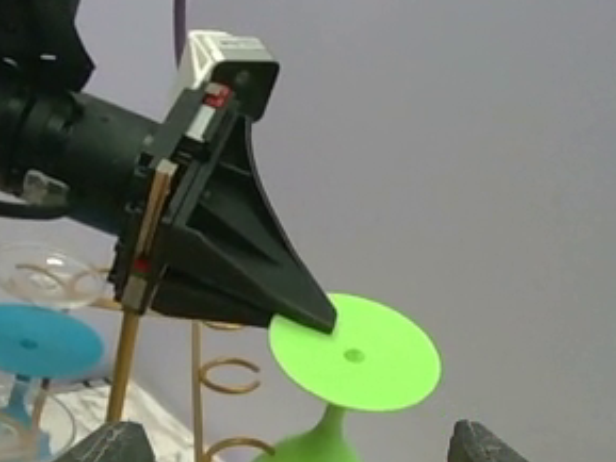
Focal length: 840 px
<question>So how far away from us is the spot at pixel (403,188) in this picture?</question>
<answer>around 753mm</answer>
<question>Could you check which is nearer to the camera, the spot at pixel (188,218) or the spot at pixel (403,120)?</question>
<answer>the spot at pixel (188,218)</answer>
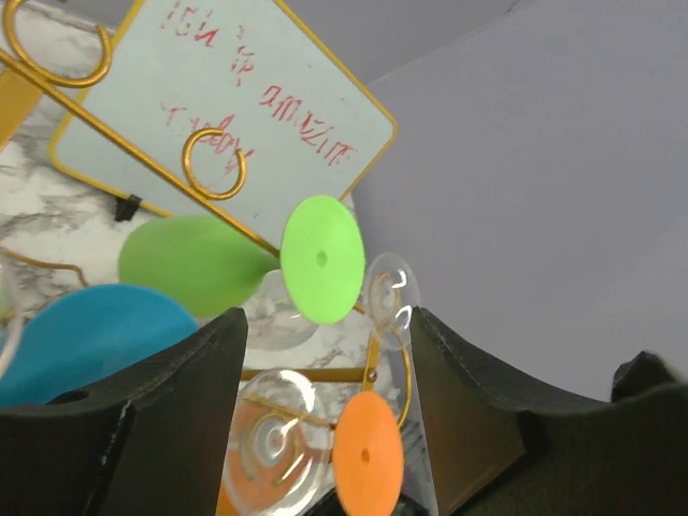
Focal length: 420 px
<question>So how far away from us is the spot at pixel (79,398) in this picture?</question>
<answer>around 73mm</answer>
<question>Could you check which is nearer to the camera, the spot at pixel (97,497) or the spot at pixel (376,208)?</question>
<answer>the spot at pixel (97,497)</answer>
